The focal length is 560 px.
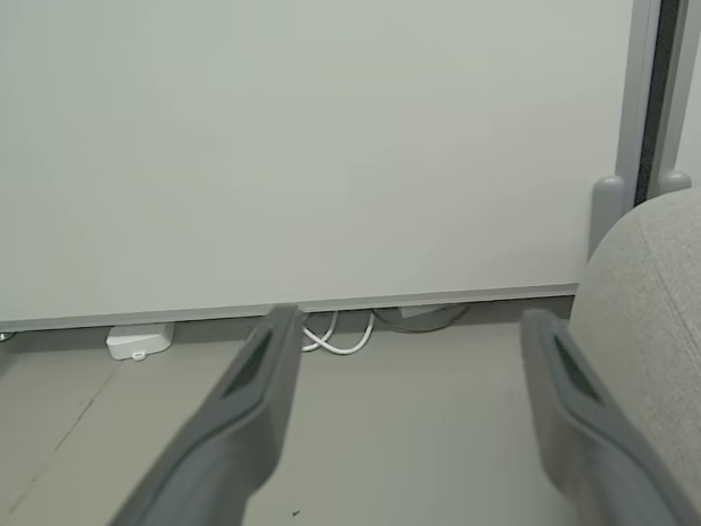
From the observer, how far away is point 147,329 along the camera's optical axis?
919mm

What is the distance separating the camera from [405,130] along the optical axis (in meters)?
0.67

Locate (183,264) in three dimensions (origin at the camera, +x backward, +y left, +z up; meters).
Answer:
(-0.820, 0.235, -0.003)

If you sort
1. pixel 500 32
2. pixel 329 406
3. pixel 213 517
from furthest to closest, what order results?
pixel 329 406 > pixel 500 32 > pixel 213 517

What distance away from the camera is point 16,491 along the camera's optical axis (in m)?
0.71

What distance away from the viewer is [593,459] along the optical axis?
0.226ft

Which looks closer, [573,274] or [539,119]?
[539,119]

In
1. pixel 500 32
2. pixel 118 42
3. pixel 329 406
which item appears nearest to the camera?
pixel 500 32

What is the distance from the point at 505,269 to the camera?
760mm

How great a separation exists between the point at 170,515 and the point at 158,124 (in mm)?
707

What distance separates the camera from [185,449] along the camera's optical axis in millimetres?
76

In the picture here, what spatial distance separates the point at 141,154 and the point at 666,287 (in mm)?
633

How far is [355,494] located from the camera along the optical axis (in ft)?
2.04

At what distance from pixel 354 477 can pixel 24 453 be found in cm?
45.9

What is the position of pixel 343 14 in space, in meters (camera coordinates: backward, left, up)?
(-0.615, 0.007, 0.267)

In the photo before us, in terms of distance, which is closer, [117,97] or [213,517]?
[213,517]

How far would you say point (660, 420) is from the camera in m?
0.27

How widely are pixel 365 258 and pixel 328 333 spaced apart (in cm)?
16.0

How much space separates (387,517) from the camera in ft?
1.93

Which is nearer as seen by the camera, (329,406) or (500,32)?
(500,32)

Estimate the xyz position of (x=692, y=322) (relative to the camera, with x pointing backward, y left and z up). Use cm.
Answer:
(-28.6, -19.0, -3.3)

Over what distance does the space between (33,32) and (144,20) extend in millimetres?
133

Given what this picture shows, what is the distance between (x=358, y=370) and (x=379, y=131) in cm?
33.7
